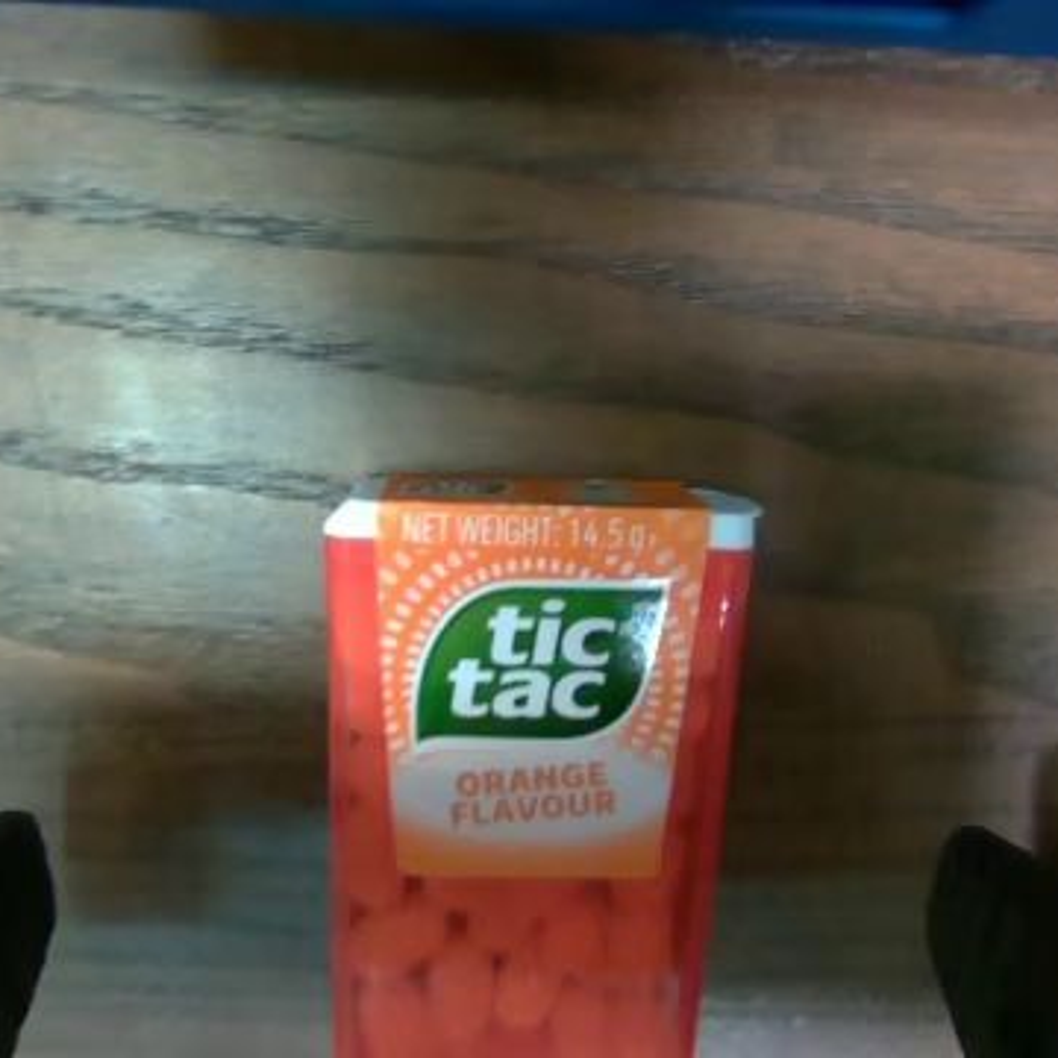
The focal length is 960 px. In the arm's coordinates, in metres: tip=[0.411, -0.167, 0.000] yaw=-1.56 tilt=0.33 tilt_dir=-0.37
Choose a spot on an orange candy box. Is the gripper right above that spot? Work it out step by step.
Orange candy box: at (539, 733)
Going straight down, the gripper lands at: (472, 884)
Offset right in the image ≈ 0.005 m
Offset up in the image ≈ 0.019 m
Image right, in the arm's axes = (cos(yaw), sin(yaw)) = (cos(-1.56), sin(-1.56)) = (0.011, -1.000)
Image up, in the arm's axes = (-sin(yaw), cos(yaw)) = (1.000, 0.011)
Move = offset right × image right + offset up × image up = 0.005 × (0.011, -1.000) + 0.019 × (1.000, 0.011) = (0.019, -0.005) m
New position = tip + move = (0.411, -0.167) + (0.019, -0.005) = (0.430, -0.172) m
Length of the move = √(0.019² + (-0.005)²) = 0.01965 m
Lined up (within 0.02 m)? 0.01965 < 0.02, so yes
